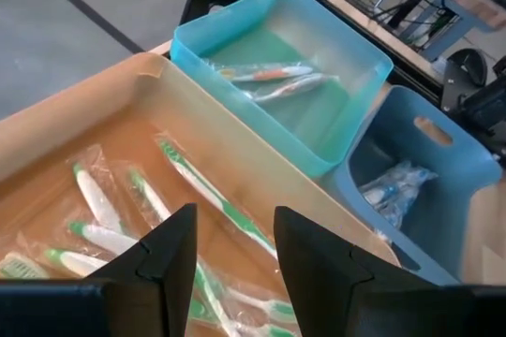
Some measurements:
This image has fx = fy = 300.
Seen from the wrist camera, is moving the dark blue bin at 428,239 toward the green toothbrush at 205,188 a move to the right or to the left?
Left
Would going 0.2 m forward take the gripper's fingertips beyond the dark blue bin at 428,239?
Yep
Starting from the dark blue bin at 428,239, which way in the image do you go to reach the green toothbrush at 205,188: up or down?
Up
